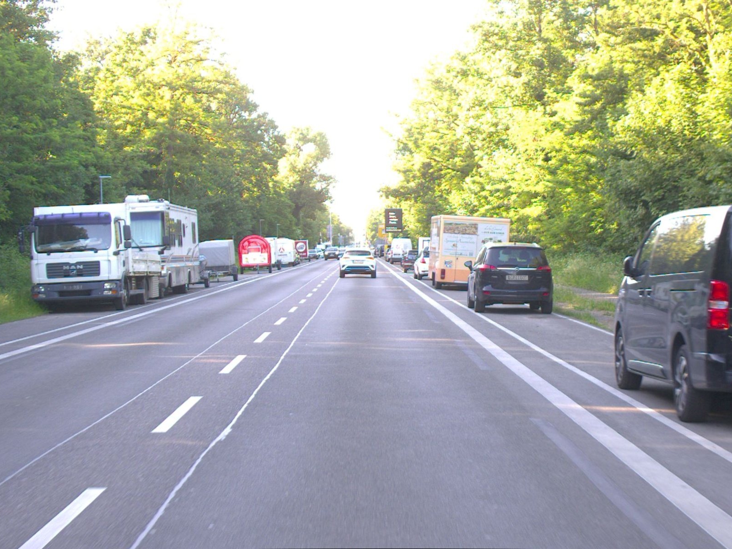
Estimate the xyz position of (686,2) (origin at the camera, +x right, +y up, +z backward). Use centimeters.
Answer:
(1128, 950, -5501)

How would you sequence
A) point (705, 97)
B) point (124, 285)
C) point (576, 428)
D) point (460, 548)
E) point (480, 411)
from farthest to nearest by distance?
1. point (705, 97)
2. point (124, 285)
3. point (480, 411)
4. point (576, 428)
5. point (460, 548)

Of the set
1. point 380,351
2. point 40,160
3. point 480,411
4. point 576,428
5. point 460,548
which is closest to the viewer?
point 460,548

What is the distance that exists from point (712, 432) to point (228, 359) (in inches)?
357

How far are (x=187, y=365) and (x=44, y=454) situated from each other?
8.55m

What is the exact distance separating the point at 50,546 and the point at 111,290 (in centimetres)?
3267

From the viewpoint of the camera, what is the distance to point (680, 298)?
46.9ft

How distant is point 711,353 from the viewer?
13.0m

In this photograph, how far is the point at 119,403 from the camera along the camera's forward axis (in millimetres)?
15301

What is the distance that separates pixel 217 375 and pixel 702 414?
6.74 meters

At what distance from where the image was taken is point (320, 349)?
2317 centimetres

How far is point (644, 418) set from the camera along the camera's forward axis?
1421 cm

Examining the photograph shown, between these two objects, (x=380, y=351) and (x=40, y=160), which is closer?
(x=380, y=351)

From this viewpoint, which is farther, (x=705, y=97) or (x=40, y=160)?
(x=40, y=160)

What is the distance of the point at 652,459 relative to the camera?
11.4 meters

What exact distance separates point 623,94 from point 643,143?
271 inches

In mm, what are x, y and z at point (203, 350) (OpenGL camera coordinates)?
(-2386, -1107, -23077)

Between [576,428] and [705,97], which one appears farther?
[705,97]

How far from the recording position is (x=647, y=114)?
1972 inches

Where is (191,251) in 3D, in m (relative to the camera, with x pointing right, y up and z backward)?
(-5.95, 0.76, -53.34)

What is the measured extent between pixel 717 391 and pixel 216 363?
28.1ft

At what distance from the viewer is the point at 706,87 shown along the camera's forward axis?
157ft

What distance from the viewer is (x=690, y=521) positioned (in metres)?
8.91
